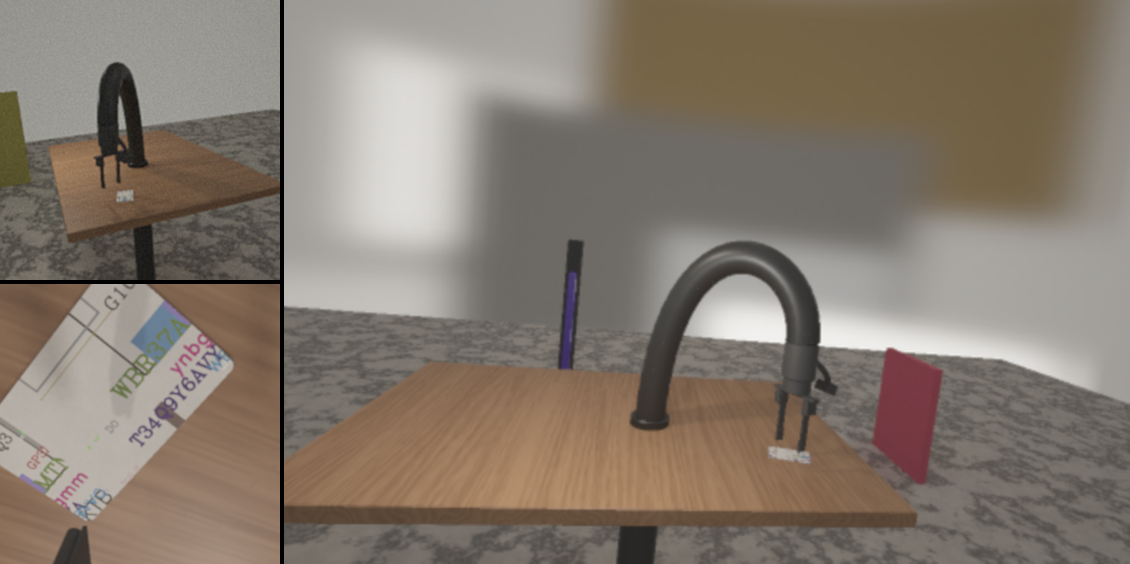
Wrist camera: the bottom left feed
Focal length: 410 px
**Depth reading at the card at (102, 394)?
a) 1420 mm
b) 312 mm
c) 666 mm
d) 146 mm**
d

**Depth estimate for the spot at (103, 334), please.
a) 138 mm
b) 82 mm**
a

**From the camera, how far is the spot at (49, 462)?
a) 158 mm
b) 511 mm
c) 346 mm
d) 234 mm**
a

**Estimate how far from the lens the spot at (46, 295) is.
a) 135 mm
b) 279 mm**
a

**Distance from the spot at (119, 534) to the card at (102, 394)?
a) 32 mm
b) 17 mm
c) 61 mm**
c

